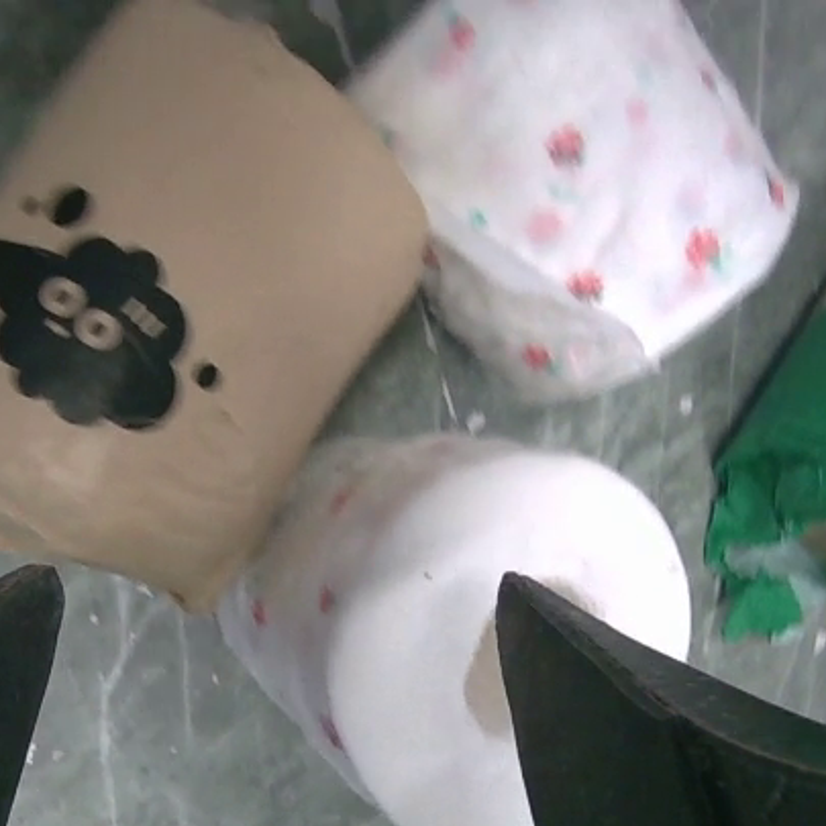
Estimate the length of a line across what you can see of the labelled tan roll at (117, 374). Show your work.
Actual span ≈ 12.6 cm
Edges: (2, 548), (317, 76)
Span in the image = √((317 - 2)² + (548 - 76)²) = 567 px
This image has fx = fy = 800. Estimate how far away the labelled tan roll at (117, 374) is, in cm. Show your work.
Depth = focal length × actual span / span in the image = 800 × 12.6 / 567 = 17.8 cm
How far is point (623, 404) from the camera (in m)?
0.348
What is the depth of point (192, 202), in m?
0.171
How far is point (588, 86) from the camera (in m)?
0.200
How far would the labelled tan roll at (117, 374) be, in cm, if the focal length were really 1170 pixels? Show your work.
Depth = focal length × actual span / span in the image = 1170 × 12.6 / 567 = 26.0 cm
